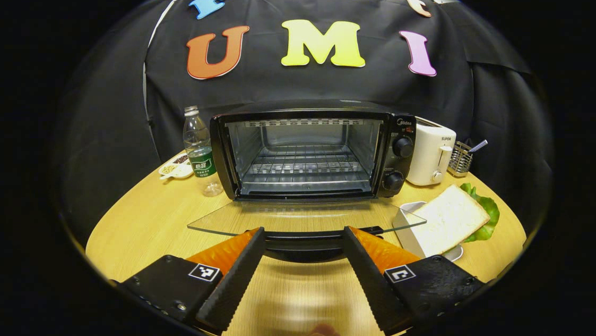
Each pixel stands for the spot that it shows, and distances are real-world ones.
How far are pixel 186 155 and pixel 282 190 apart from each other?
430 millimetres

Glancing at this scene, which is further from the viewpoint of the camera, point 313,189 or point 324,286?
point 313,189

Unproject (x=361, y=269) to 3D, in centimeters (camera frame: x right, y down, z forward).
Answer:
(4.1, 7.7, 8.8)

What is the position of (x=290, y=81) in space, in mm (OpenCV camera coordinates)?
(-36, -379, 580)

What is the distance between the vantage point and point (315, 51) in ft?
1.695

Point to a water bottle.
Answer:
(199,151)

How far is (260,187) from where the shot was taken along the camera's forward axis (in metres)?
0.303

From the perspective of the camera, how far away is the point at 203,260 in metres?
0.084

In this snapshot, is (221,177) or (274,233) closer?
(274,233)

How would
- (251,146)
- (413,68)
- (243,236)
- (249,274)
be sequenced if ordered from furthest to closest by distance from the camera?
(413,68), (251,146), (243,236), (249,274)

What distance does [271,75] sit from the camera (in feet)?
1.860

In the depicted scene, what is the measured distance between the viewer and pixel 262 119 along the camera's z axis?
0.227m

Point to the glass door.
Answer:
(299, 217)

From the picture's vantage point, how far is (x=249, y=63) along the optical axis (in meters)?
0.540

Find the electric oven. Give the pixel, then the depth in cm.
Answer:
[310,151], 45.1 cm

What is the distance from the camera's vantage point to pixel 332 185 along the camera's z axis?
0.290 metres

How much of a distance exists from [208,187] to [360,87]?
0.644 metres

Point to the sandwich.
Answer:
[450, 218]

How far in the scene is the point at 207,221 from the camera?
0.895 ft

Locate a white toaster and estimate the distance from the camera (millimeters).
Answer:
[431, 153], 275 millimeters

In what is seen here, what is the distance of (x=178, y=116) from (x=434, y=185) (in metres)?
1.006

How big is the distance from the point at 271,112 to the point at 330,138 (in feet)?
0.952
